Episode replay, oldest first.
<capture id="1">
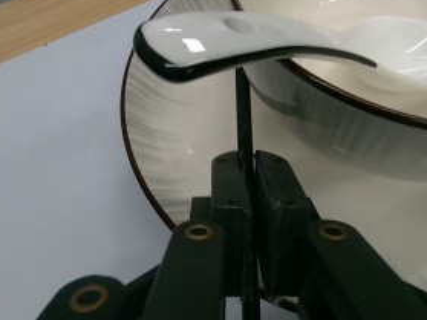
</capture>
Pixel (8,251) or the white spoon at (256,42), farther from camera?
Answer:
pixel (8,251)
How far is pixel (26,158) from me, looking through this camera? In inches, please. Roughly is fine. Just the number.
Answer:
6
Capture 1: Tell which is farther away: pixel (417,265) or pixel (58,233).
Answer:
pixel (58,233)
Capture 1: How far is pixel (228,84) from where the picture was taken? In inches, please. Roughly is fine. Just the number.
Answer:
6
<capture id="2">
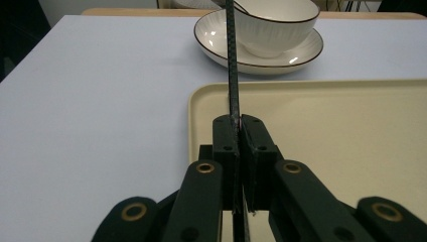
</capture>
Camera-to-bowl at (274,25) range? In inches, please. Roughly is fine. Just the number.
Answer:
9
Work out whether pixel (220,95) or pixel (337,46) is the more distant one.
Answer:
pixel (337,46)
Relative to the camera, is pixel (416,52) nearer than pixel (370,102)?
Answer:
no
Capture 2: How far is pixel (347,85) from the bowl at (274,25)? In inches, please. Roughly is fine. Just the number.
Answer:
5
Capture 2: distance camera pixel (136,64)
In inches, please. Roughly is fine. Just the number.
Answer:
12
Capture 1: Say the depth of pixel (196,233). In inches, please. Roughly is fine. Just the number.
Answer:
3
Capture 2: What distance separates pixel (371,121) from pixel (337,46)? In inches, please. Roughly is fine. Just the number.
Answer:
7
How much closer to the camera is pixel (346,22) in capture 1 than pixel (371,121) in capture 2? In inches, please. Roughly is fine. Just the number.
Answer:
4
